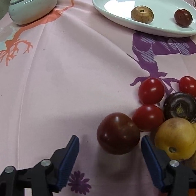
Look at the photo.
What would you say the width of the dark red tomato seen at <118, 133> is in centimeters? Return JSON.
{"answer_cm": 3.8}
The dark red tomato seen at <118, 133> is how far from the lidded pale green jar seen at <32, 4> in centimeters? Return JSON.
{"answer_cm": 32.8}
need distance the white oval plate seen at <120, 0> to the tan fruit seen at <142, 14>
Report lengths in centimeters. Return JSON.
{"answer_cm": 13.4}
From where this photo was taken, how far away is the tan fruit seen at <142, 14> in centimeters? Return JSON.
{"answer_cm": 18.4}
